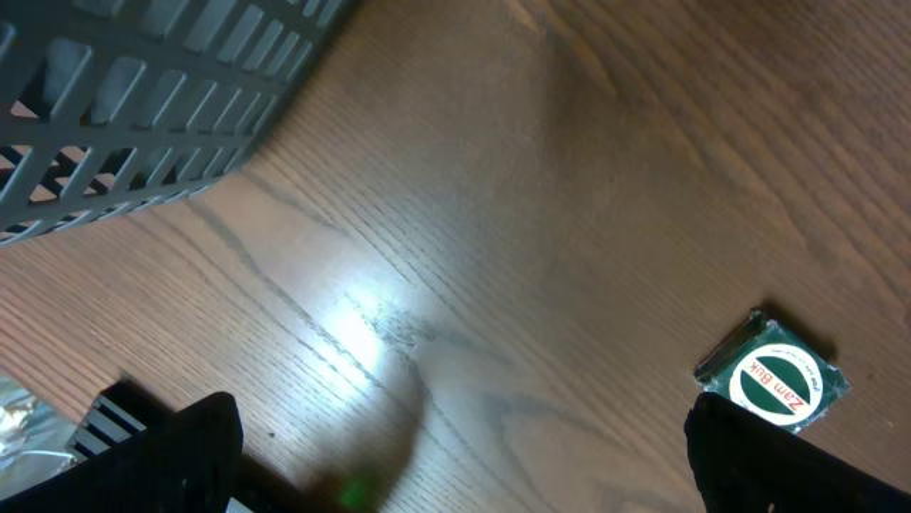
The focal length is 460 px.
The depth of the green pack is 290mm.
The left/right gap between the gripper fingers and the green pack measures 194mm to the right.
